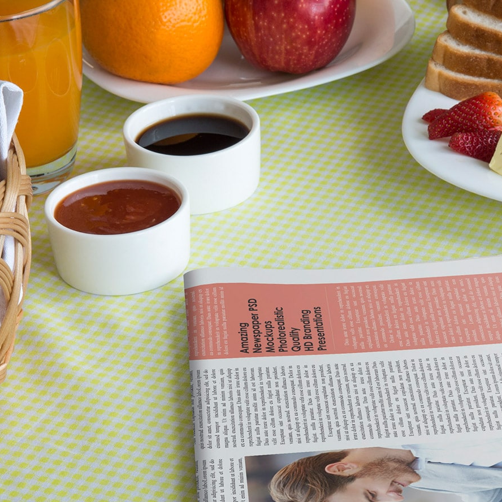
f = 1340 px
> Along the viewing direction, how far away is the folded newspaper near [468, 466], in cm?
59.8 cm.
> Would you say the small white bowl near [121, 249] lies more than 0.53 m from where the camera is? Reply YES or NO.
YES.
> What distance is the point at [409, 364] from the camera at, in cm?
64.8 cm.
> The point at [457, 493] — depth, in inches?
23.2 in.
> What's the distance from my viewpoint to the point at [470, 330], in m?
0.665 m.
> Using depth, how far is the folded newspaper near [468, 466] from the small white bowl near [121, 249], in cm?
21.1 cm.
